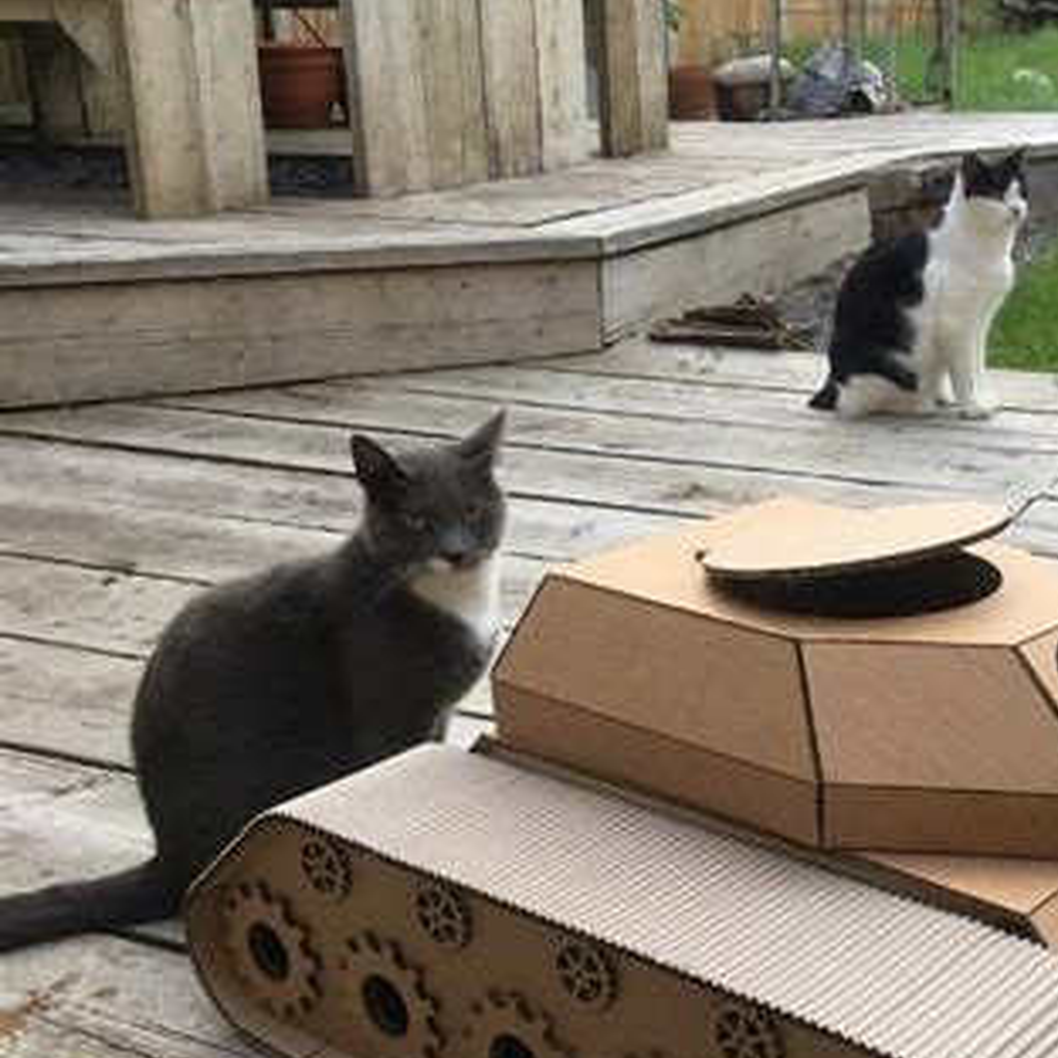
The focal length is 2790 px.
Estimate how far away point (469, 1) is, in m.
3.744
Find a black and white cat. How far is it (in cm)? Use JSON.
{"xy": [930, 303], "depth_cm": 317.5}
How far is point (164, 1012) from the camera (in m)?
2.056
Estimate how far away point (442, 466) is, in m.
2.215
